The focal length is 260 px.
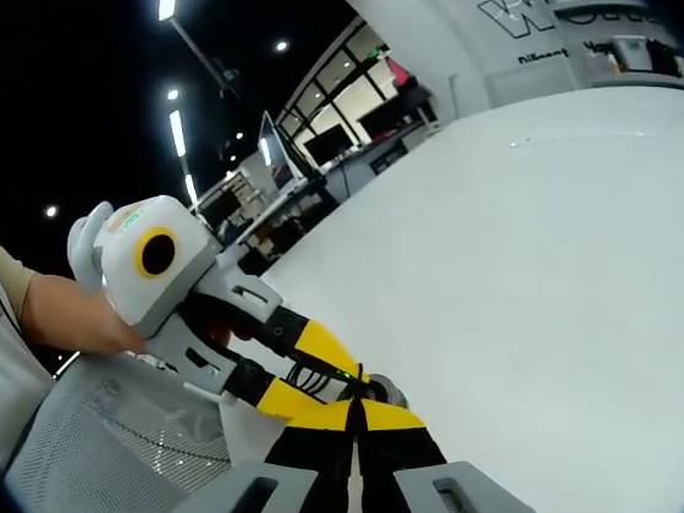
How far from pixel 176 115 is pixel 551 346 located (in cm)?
322.3

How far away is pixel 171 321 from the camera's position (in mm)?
127

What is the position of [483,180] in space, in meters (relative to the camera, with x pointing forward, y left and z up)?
(0.315, -0.196, 0.111)

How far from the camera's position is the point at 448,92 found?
174.2cm

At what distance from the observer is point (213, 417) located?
0.253 m

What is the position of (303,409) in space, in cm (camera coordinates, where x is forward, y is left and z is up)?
(11.6, 2.1, -7.9)

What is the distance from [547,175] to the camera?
22.6 centimetres

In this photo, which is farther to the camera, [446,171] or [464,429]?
[446,171]

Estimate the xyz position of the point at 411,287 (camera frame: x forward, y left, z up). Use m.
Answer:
(0.225, -0.062, -0.028)

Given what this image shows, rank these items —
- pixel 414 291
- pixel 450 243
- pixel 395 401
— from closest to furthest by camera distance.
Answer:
pixel 395 401
pixel 414 291
pixel 450 243

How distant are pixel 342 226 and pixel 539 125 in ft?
1.594

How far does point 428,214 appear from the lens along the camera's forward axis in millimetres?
328

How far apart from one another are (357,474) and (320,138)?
8.909 ft

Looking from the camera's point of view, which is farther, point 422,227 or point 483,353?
point 422,227

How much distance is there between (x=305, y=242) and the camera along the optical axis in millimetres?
584

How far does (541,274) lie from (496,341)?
63 millimetres

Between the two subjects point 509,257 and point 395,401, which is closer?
point 395,401

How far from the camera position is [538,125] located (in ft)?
1.230

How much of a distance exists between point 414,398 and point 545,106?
79.9 cm

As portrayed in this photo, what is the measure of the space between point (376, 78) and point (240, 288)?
12.148 ft

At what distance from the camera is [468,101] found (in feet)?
4.641

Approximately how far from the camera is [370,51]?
2620 mm

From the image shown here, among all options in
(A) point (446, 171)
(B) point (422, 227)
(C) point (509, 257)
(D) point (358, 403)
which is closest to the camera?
(D) point (358, 403)
